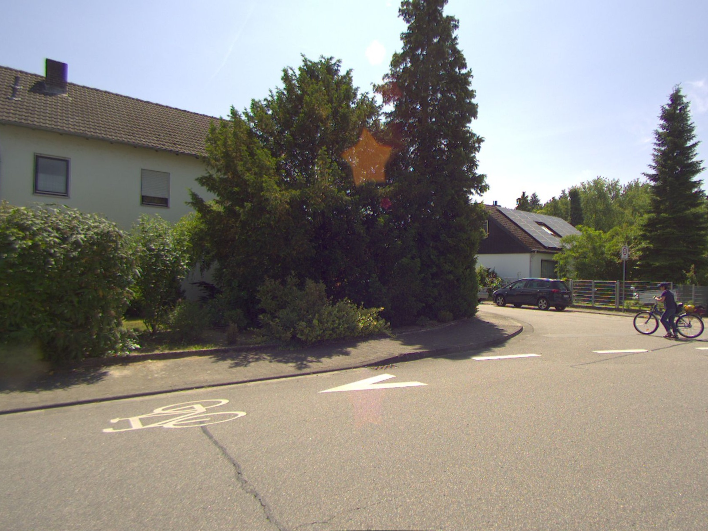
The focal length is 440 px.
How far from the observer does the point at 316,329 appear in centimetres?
888

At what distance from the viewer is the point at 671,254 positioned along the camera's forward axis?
2553cm

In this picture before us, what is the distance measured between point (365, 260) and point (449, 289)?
3.46 metres

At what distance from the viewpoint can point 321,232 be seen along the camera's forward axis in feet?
42.9

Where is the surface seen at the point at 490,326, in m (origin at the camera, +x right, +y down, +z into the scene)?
(3.78, 1.61, 11.79)

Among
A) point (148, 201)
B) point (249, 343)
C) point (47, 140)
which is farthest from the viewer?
point (148, 201)

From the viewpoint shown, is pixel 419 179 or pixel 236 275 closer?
pixel 236 275

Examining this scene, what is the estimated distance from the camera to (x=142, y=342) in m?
8.56

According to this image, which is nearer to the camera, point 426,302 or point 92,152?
point 426,302

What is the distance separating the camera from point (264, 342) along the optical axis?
8389mm

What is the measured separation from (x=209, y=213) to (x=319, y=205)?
14.3 feet

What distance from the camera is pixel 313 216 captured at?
10.6 m

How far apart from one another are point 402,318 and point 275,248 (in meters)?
3.98

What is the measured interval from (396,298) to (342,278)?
2157mm

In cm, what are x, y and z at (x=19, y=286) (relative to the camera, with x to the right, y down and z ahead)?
(-453, 28, 627)

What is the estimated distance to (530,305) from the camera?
23.0 metres

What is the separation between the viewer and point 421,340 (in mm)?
9352

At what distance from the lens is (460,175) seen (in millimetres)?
13463

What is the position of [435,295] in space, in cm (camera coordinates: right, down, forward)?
(244, 87, 1292)

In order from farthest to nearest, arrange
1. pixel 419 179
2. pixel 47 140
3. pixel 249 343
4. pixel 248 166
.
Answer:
pixel 47 140, pixel 419 179, pixel 248 166, pixel 249 343

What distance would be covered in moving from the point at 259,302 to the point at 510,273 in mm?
25962

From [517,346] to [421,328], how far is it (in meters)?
2.50

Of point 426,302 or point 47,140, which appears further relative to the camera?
point 47,140
